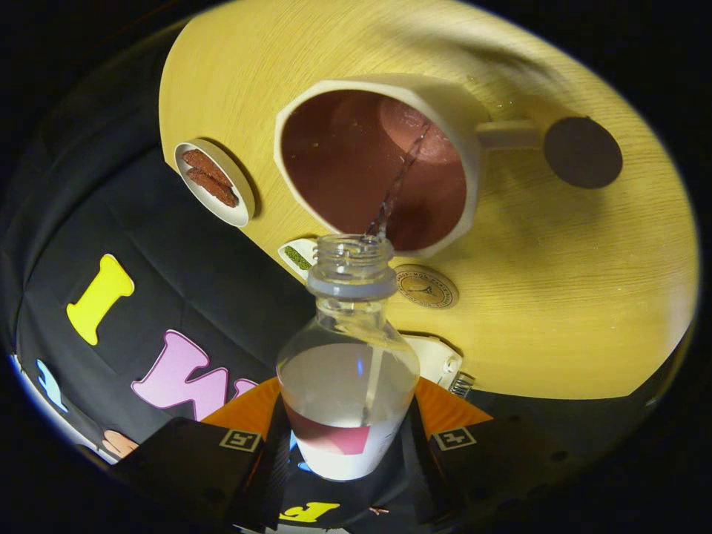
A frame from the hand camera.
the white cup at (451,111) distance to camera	70mm.
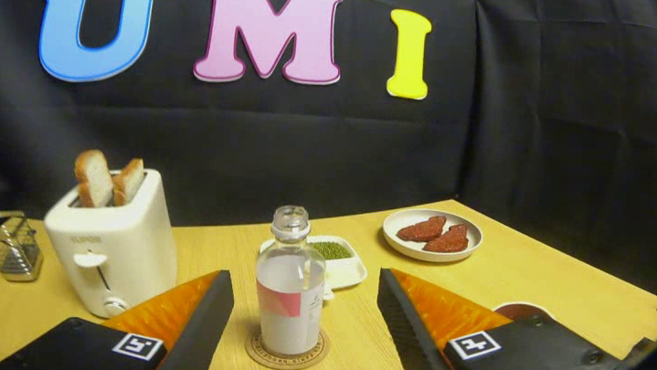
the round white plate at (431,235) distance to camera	558mm.
